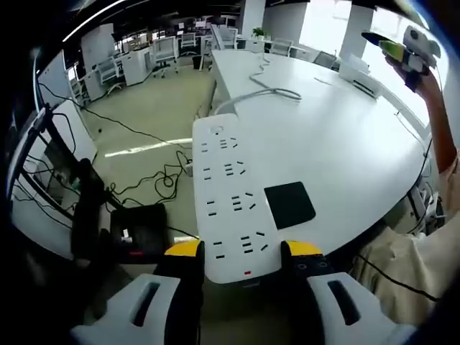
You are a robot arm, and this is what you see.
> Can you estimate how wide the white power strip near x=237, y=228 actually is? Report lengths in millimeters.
71 mm
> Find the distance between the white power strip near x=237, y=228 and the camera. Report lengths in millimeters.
133 mm
